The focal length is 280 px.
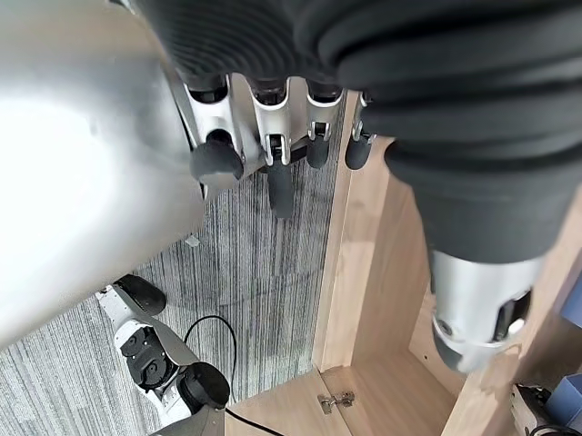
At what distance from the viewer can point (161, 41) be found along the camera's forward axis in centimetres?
7.2

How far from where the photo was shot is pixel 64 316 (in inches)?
22.41

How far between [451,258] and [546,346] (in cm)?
51.3

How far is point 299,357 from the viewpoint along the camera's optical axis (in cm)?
90.9

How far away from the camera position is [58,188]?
7.9cm

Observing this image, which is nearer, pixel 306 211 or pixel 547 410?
pixel 547 410

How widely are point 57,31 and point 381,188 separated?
651 millimetres

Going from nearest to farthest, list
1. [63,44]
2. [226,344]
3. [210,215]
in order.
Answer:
[63,44] < [210,215] < [226,344]

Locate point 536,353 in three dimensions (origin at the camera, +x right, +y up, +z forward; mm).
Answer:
(348, -175, 416)

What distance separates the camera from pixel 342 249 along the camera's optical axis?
2.326 feet

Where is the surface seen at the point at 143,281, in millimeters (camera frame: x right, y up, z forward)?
(-327, -99, 602)

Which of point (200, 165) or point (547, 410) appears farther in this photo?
point (547, 410)

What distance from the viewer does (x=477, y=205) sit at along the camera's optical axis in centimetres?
5.1

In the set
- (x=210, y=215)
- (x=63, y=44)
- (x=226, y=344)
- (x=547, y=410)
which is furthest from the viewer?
(x=226, y=344)

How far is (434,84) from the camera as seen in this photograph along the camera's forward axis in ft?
0.152

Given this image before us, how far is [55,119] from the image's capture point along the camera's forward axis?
7.7 cm

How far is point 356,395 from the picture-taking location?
31.63 inches

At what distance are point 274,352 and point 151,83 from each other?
0.863 metres

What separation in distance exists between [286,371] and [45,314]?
2.967ft

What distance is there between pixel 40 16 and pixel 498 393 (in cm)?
58.9

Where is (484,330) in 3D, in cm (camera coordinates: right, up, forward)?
(4.3, -2.2, 6.6)

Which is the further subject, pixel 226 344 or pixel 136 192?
pixel 226 344

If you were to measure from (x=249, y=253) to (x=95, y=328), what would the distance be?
0.356 metres
